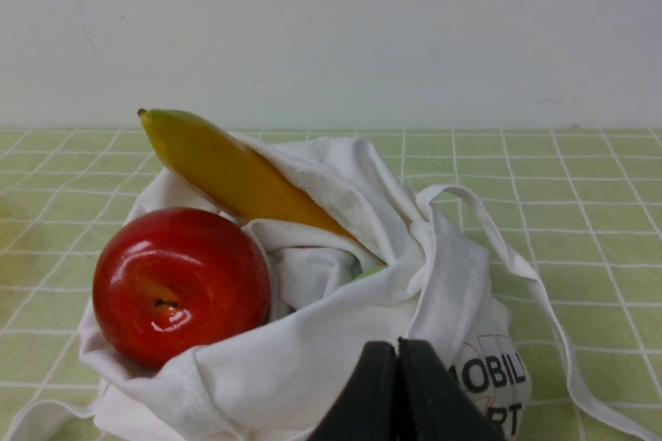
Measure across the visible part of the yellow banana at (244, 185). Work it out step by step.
True size ~ 3.4 cm
Edges: (227, 212), (264, 157)
Apparent size = sqrt((264 - 227)**2 + (212 - 157)**2) = 66 px
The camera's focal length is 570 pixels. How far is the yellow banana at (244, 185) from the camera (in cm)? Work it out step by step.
Distance = focal length * true size / apparent size = 570 * 3.4 / 66 = 29.4 cm
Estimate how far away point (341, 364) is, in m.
0.234
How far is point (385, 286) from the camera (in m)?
0.246
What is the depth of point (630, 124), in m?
0.543
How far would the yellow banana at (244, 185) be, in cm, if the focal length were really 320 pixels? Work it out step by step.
Distance = focal length * true size / apparent size = 320 * 3.4 / 66 = 16.5 cm
